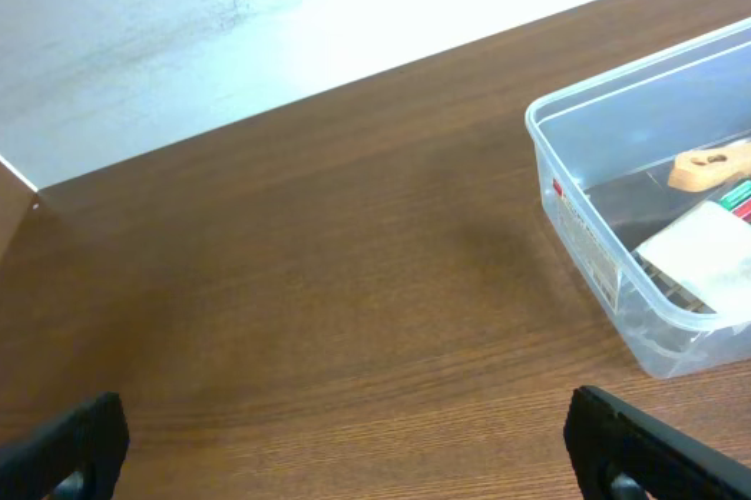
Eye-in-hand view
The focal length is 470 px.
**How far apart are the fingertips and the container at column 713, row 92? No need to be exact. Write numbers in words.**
fifteen inches

